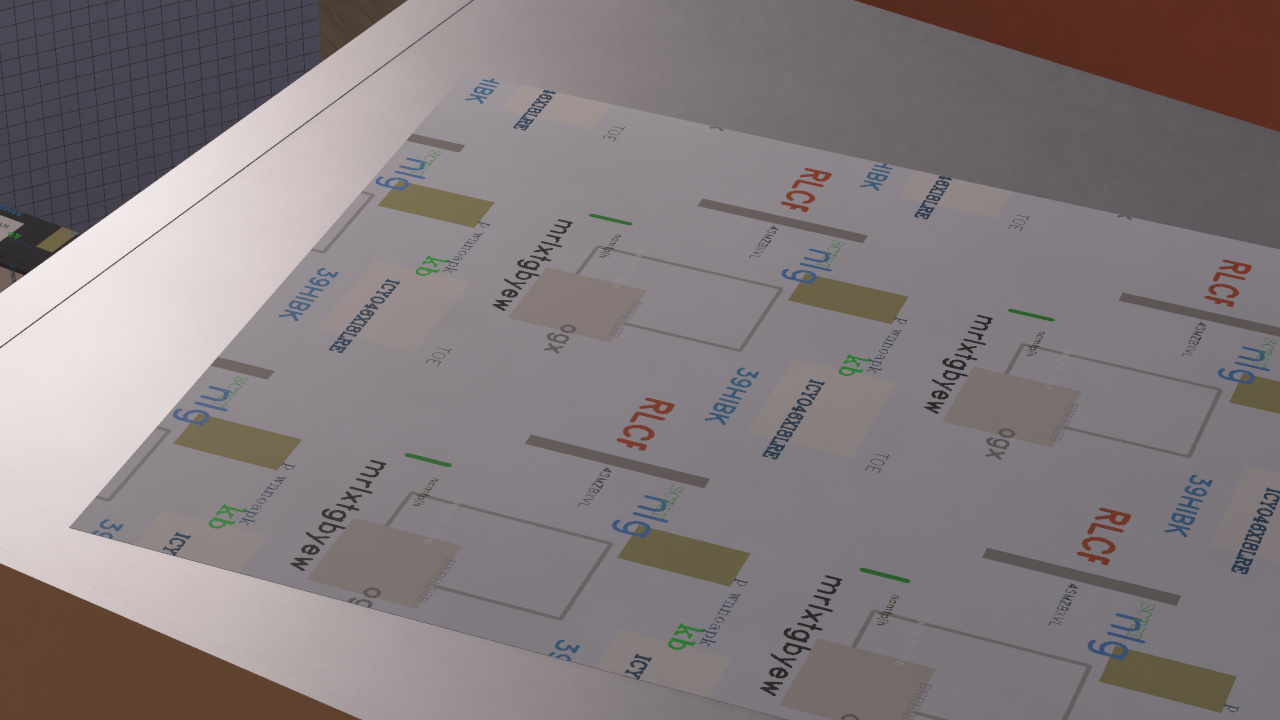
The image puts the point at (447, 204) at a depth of 90.8 centimeters.
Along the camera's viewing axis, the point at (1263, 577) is 79.1 centimeters out.
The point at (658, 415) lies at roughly 83.7 centimeters from the camera.
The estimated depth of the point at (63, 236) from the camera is 161.8 centimeters.
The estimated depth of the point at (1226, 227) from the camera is 90.4 centimeters.
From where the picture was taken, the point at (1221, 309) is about 87.4 centimeters away.
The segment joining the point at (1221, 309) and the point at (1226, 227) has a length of 3.7 centimeters.
